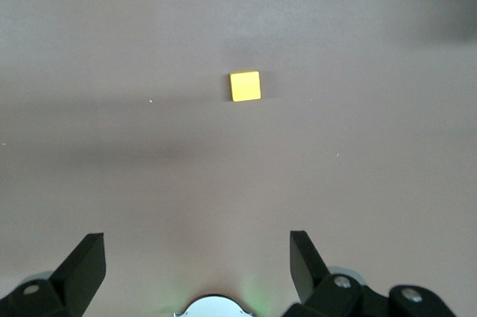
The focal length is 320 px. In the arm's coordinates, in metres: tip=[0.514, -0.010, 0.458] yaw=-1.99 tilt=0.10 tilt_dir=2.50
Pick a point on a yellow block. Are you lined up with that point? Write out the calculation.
Yellow block: pixel (244, 81)
Going straight down, the gripper lands at: (216, 102)
Offset right in the picture ≈ 0.052 m
Offset up in the picture ≈ 0.045 m
Picture right, in the arm's axes = (cos(yaw), sin(yaw)) = (cos(-1.99), sin(-1.99)) = (-0.407, -0.913)
Picture up, in the arm's axes = (-sin(yaw), cos(yaw)) = (0.913, -0.407)
Move = offset right × picture right + offset up × picture up = 0.052 × (-0.407, -0.913) + 0.045 × (0.913, -0.407) = (0.020, -0.066) m
New position = tip + move = (0.514, -0.010) + (0.020, -0.066) = (0.534, -0.076) m
Distance to move = √(0.020² + (-0.066)²) = 0.069 m
Lined up (within 0.02 m)? 0.069 ≥ 0.02, so no
